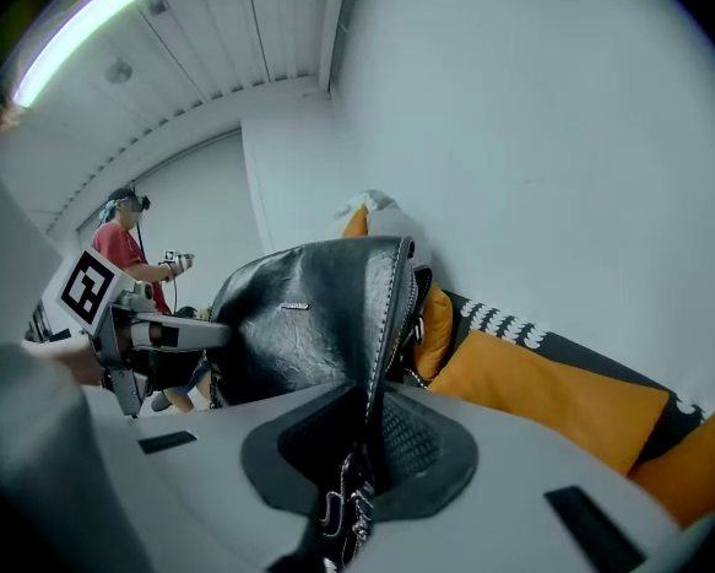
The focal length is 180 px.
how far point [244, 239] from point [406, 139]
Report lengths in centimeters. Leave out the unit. 191.1
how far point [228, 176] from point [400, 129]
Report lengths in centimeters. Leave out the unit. 203.2
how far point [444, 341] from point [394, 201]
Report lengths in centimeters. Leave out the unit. 60.1
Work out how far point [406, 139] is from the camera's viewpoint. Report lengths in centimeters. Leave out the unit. 73.3
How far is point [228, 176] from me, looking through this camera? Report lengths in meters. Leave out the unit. 1.735
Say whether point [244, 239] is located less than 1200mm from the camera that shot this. No
